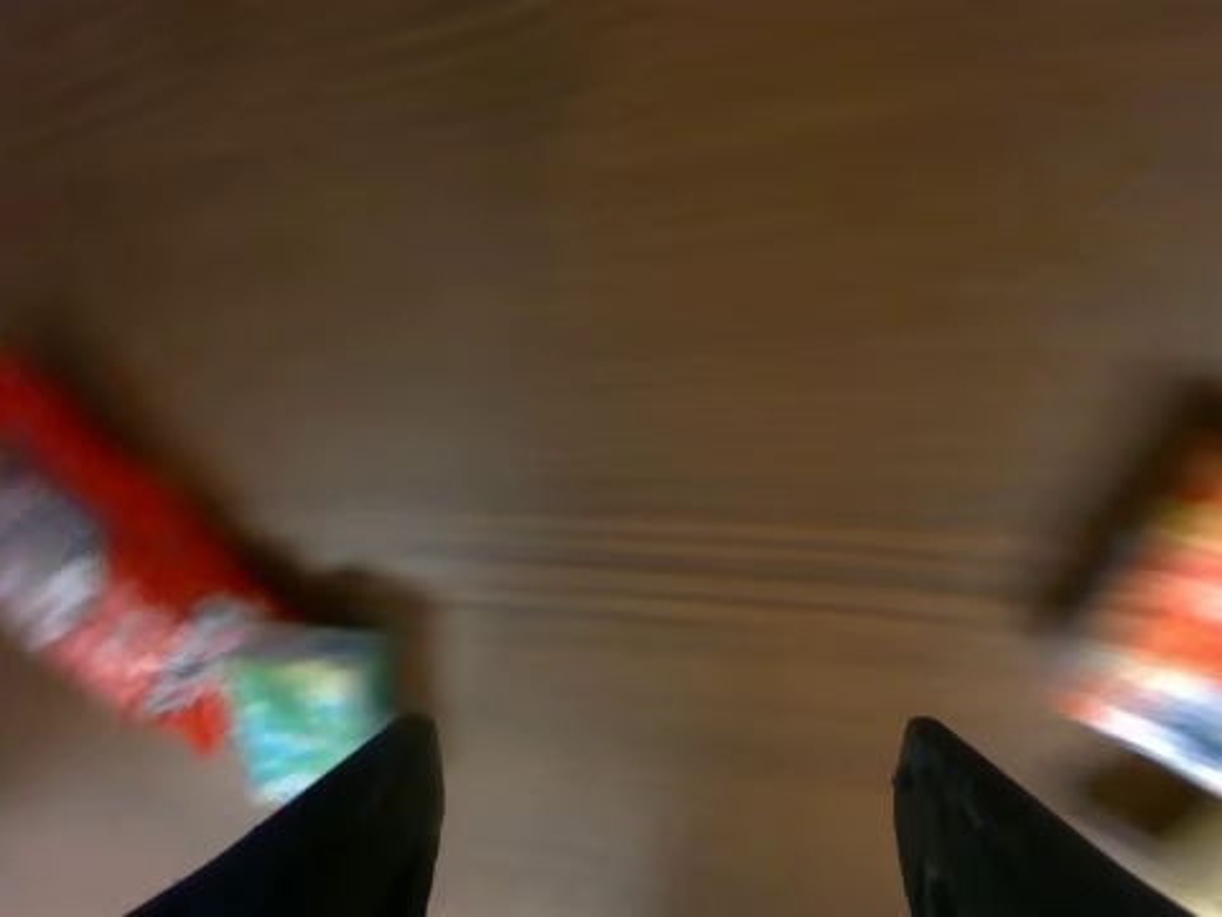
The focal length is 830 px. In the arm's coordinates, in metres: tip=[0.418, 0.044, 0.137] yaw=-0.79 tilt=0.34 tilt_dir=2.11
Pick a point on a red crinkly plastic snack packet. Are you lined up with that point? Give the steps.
Red crinkly plastic snack packet: pixel (87, 556)
Going straight down, the gripper lands at: (844, 411)
Gap right in the picture ≈ -0.280 m
Gap up in the picture ≈ -0.082 m
Picture right, in the arm's axes = (cos(yaw), sin(yaw)) = (cos(-0.79), sin(-0.79)) = (0.704, -0.710)
Picture up, in the arm's axes = (-sin(yaw), cos(yaw)) = (0.710, 0.704)
Move = gap right * picture right + gap up * picture up = -0.280 * (0.704, -0.710) + (-0.082) * (0.710, 0.704) = (-0.255, 0.141) m
New position = tip + move = (0.418, 0.044) + (-0.255, 0.141) = (0.163, 0.185) m
Distance to move = sqrt((-0.255)^2 + 0.141^2) = 0.291 m
Lined up (within 0.02 m)? 0.291 >= 0.02, so no
